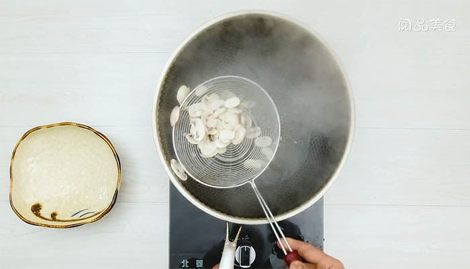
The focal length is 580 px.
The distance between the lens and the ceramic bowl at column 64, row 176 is 98.1 centimeters.
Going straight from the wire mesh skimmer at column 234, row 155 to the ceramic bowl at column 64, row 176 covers 31.1 centimeters.
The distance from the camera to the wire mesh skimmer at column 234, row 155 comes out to 86.9 centimeters.
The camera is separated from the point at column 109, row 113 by 99.8 centimeters.
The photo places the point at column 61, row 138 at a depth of 98.1 centimeters.
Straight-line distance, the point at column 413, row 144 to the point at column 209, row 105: 38.0 centimeters.
